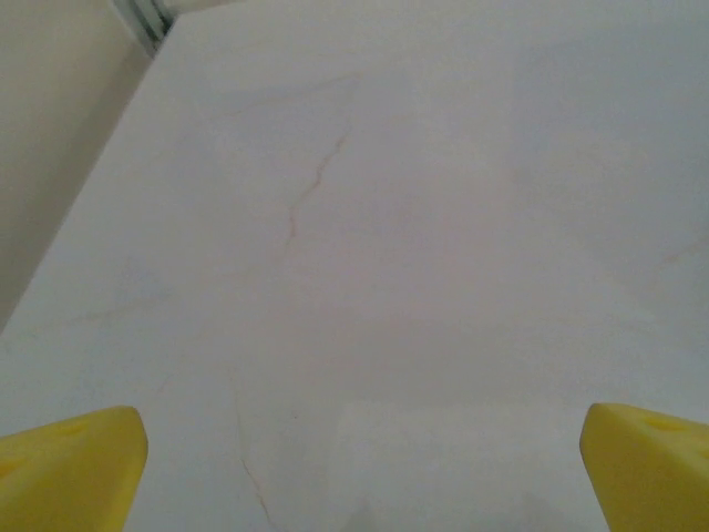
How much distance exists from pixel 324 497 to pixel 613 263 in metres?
0.16

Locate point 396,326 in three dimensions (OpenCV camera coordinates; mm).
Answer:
(19, 29, 205)

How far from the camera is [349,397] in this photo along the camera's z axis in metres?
0.19

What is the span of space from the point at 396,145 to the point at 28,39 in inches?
13.24

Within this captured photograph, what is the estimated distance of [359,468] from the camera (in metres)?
0.18

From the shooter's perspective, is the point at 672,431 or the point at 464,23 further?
the point at 464,23

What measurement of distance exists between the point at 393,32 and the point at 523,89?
12.5cm

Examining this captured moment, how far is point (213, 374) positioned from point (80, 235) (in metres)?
0.17

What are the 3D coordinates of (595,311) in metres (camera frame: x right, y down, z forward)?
(0.103, 0.020, 0.186)

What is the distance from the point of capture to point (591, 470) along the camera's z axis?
0.09 meters

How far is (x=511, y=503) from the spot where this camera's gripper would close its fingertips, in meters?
0.10

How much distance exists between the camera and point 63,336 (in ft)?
0.84

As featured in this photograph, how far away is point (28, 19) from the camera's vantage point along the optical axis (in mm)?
366

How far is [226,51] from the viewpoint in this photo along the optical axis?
0.39 metres

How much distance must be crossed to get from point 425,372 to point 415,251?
65mm

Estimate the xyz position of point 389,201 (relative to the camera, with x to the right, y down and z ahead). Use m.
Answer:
(0.019, -0.036, 0.248)

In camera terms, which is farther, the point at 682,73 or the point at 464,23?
the point at 464,23

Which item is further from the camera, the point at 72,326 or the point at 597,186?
the point at 72,326

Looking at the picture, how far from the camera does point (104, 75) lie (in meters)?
0.43

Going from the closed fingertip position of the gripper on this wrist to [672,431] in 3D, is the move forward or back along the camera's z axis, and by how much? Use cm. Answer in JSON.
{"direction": "back", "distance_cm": 1.8}

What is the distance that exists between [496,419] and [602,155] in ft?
0.49

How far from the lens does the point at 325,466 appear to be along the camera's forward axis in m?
0.18

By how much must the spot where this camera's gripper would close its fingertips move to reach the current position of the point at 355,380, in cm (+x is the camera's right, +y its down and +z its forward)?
(-0.2, 1.7, 10.3)

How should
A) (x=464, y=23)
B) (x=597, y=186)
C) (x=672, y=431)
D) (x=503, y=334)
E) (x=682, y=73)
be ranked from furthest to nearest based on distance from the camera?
(x=464, y=23)
(x=682, y=73)
(x=597, y=186)
(x=503, y=334)
(x=672, y=431)

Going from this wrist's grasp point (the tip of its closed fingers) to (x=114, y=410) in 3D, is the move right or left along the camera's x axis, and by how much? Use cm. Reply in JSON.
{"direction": "left", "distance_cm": 5.0}

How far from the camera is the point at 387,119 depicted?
0.938ft

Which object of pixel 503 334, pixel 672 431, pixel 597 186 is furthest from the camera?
pixel 597 186
